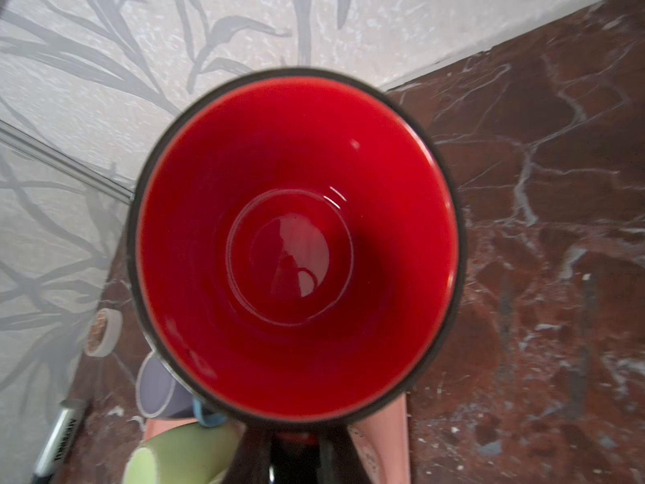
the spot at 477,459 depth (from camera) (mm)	235
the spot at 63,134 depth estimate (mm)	562
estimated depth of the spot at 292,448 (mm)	67
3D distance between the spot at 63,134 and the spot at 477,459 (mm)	885
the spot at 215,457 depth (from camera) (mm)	284
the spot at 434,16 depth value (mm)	370
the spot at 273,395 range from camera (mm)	72
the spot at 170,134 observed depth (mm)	66
